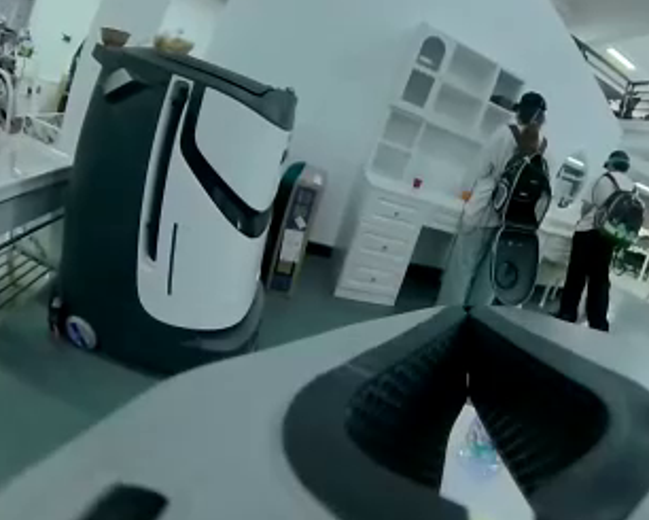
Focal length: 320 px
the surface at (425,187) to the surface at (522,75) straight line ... 120 centimeters.
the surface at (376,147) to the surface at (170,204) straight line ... 139 centimeters.
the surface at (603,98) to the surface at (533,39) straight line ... 109 centimeters.
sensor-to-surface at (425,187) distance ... 222 centimeters.
